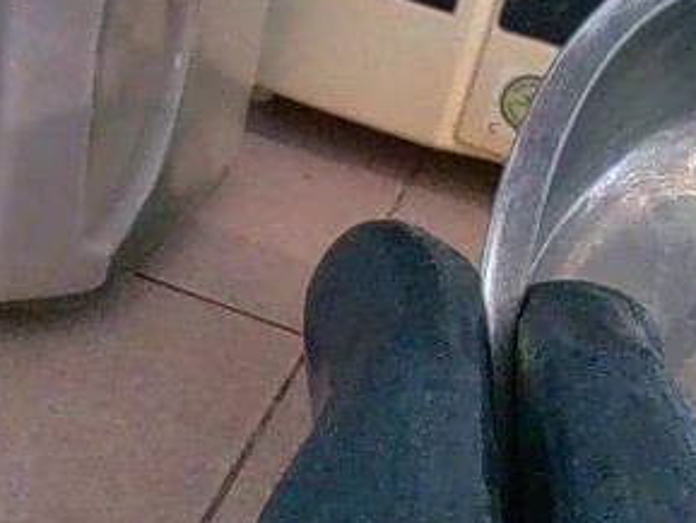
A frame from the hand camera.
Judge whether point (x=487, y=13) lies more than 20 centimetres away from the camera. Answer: Yep
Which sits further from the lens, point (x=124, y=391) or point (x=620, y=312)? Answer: Point (x=124, y=391)
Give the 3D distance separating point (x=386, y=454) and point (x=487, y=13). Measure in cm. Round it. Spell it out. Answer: Twenty-four centimetres
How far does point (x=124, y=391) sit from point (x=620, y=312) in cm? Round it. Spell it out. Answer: Fifteen centimetres
